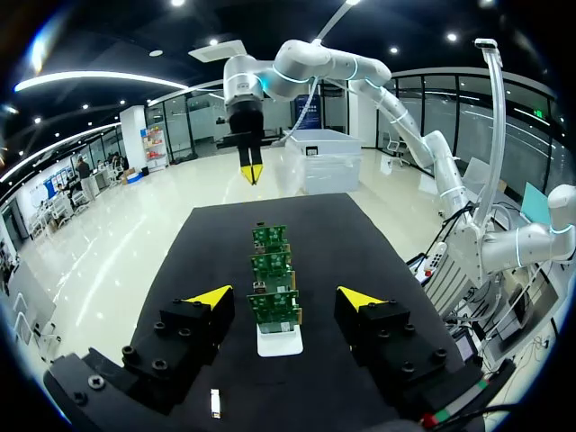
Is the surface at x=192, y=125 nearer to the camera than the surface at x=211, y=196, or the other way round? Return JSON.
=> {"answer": "surface at x=211, y=196"}
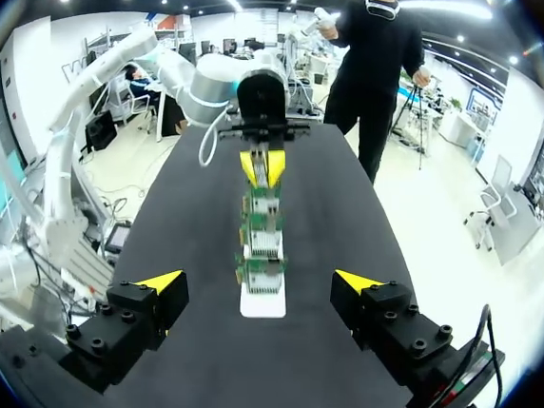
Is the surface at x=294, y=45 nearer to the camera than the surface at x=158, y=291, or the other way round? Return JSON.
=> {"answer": "surface at x=158, y=291"}
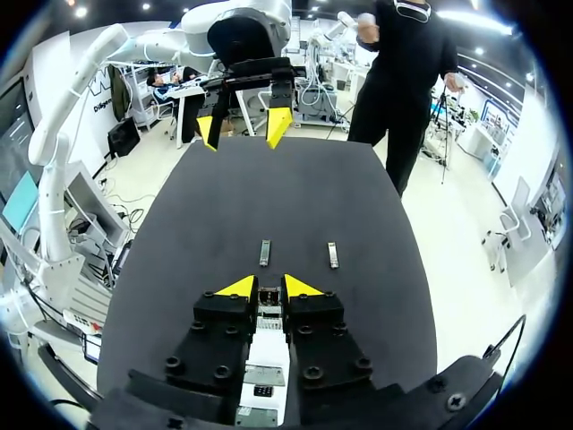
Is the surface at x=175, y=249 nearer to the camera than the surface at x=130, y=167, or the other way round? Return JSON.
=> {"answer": "surface at x=175, y=249"}
